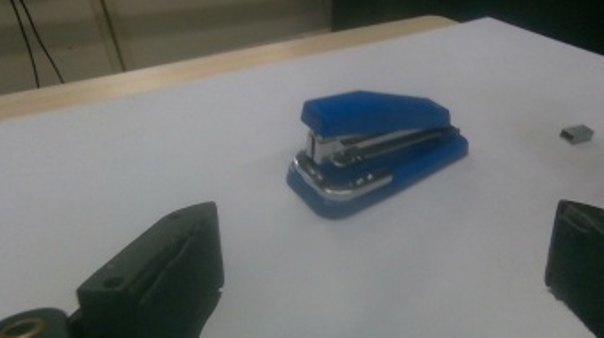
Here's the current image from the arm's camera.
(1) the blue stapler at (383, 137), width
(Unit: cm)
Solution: 6.7 centimeters
